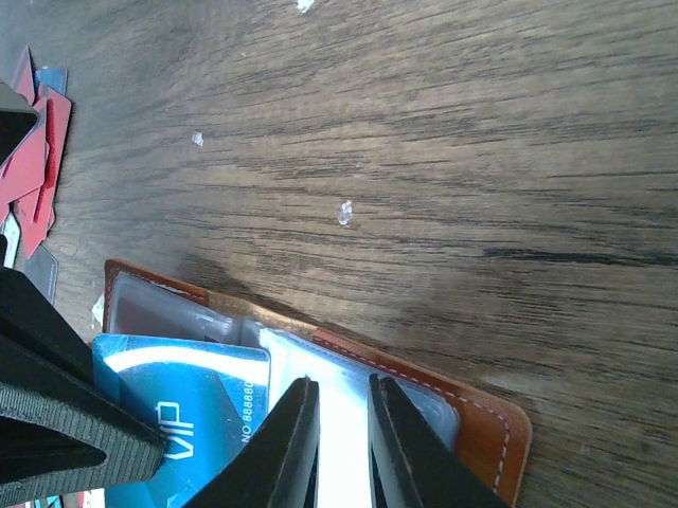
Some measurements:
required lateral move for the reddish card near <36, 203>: left
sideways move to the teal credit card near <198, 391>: left by 1.6 inches
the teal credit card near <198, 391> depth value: 4.7 inches
